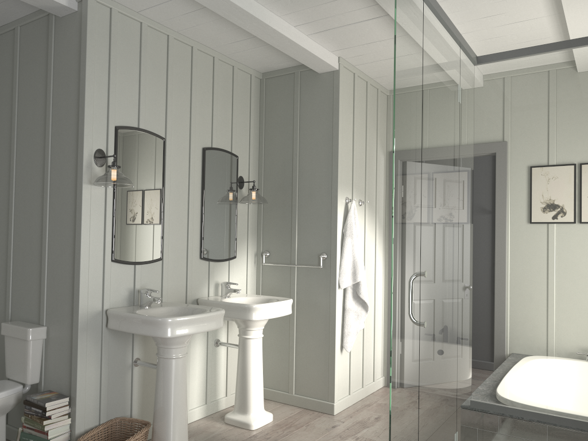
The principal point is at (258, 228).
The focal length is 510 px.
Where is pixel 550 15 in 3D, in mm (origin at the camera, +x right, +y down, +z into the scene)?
(872, -636, 1515)

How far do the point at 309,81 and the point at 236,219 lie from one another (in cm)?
127

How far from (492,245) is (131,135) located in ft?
7.65

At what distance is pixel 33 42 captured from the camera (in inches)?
130

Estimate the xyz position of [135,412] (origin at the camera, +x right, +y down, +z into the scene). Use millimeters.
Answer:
(-789, 1178, 3258)

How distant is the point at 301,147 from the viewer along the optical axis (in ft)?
13.6

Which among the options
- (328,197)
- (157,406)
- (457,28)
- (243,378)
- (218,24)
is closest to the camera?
(457,28)

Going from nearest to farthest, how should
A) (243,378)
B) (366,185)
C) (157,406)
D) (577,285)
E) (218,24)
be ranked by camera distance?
1. (577,285)
2. (157,406)
3. (218,24)
4. (243,378)
5. (366,185)

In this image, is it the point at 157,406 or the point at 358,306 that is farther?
the point at 358,306

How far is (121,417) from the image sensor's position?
3.18 m

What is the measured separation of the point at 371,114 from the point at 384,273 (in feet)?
4.80

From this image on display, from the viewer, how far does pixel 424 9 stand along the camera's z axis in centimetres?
174

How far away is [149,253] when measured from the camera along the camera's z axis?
334 centimetres

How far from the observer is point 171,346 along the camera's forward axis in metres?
2.99

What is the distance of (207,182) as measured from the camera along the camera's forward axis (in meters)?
3.81

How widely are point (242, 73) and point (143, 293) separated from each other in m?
2.04

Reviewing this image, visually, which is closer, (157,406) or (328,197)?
(157,406)

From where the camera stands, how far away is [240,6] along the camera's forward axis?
9.67 ft

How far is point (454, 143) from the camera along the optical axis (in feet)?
5.46

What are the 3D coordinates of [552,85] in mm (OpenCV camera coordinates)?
(873, -425, 1505)

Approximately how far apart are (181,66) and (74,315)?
1862 mm

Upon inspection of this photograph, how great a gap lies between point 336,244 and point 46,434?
234 centimetres

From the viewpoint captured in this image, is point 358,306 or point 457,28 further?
point 358,306
